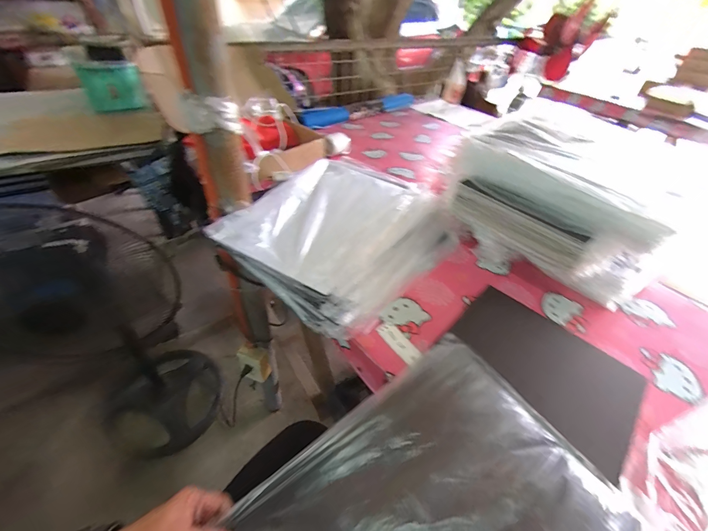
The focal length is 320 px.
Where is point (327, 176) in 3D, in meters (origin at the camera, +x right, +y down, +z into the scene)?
(-0.064, -0.211, 0.749)

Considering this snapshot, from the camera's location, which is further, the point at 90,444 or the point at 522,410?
the point at 90,444

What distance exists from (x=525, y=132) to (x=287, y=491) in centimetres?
77.1

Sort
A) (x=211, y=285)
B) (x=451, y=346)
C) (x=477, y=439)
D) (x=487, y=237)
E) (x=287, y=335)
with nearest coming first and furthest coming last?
(x=477, y=439)
(x=451, y=346)
(x=487, y=237)
(x=287, y=335)
(x=211, y=285)

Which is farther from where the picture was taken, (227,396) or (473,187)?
(227,396)

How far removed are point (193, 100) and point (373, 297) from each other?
424mm

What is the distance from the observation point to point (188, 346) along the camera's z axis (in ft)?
4.572

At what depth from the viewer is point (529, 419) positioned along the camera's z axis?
399 millimetres

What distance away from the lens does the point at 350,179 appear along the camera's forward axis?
744 millimetres

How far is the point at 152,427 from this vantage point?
1.163 meters

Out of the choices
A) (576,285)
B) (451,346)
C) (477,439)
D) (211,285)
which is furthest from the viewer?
(211,285)

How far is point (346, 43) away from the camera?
1378 mm

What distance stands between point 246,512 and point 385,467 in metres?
0.149

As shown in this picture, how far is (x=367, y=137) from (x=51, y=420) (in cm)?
159.6

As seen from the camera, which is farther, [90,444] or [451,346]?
[90,444]

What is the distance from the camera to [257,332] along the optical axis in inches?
35.26

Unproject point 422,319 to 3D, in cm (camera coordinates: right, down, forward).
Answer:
(11.7, 9.2, 53.8)

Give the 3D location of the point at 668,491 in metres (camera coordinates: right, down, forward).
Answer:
(0.366, 0.262, 0.367)

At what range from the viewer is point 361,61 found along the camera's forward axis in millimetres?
2279

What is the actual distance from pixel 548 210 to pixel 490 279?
0.545ft

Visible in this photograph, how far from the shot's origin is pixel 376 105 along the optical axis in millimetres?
1297

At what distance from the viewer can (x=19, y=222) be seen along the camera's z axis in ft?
4.047

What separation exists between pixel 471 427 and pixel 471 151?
1.667ft
